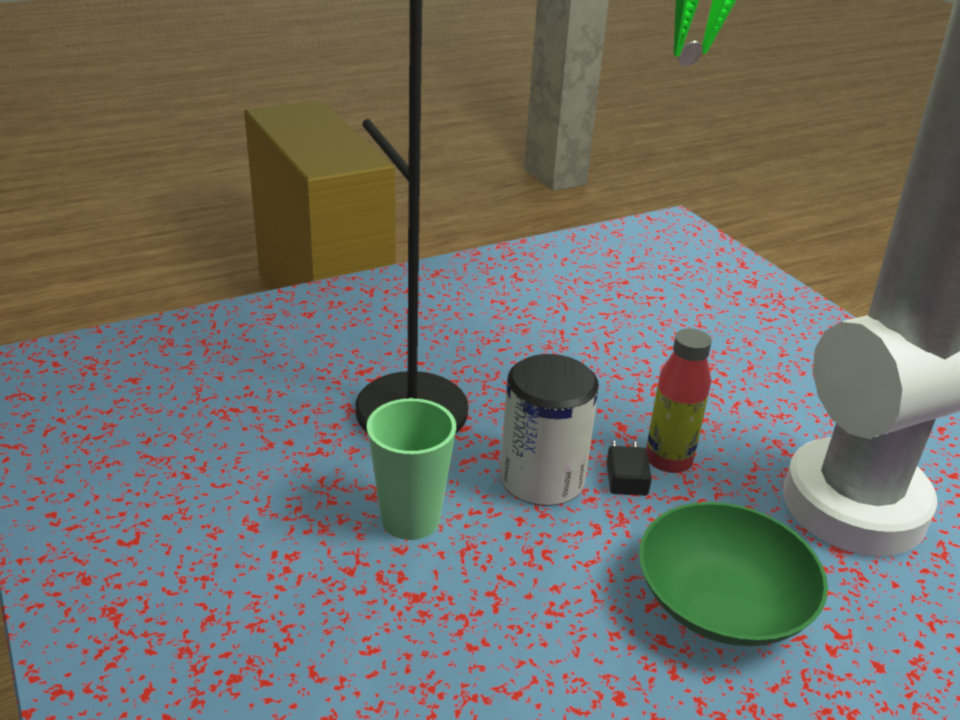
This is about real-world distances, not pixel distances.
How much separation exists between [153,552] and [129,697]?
0.133 meters

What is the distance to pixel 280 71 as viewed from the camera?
12.459 ft

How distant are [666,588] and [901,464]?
212 millimetres

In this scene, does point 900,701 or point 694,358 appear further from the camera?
point 694,358

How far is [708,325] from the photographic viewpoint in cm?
106.2

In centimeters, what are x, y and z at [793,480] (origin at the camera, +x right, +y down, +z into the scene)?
(26.2, 10.1, 80.3)

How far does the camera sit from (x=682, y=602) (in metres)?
0.721

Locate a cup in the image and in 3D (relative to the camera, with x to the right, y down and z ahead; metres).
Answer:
[411, 472], at (-0.051, 0.084, 0.717)

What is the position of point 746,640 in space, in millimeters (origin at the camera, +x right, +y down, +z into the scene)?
(182, 191, 654)

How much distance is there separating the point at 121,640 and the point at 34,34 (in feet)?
13.312

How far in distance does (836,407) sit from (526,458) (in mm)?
246

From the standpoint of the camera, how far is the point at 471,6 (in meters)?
4.762

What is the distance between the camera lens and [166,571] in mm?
728

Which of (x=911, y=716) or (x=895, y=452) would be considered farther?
(x=895, y=452)

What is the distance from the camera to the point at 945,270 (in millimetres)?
660

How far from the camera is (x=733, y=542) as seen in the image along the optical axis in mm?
762

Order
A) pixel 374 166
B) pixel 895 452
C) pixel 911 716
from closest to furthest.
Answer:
pixel 911 716 < pixel 895 452 < pixel 374 166

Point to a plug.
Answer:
(628, 470)

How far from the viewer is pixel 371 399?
89.6 centimetres
